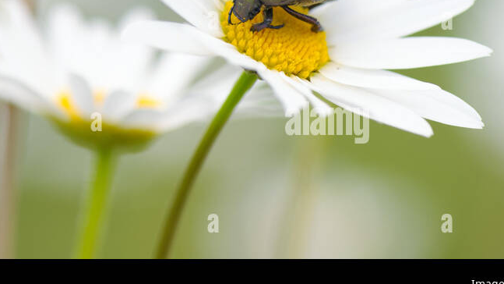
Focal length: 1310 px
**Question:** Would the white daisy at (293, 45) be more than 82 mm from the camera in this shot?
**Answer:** yes

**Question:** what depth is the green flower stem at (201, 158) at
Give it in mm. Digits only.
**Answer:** 141

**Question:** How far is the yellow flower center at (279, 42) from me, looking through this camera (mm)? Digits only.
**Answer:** 162

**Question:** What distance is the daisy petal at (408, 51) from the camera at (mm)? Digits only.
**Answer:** 157

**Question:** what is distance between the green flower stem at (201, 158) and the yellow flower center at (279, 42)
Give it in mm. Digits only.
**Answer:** 26

